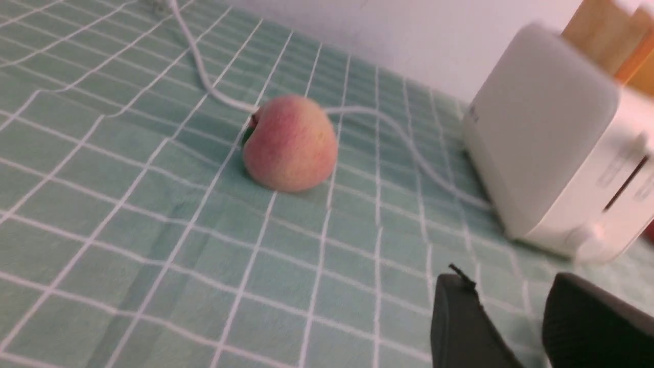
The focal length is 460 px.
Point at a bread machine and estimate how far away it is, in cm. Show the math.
Position in the image: (546, 143)
Endpoints: (503, 226), (618, 86)
Size in the image = √((618 − 503)² + (226 − 86)²) = 181 px
True size ≈ 16.1 cm
Distance from the camera = focal length × true size / size in the image = 460 × 16.1 / 181 = 40.9 cm
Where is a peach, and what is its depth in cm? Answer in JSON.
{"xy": [289, 143], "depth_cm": 33.5}
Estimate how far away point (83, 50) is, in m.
0.425
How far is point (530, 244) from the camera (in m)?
0.450
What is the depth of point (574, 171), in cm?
38.7
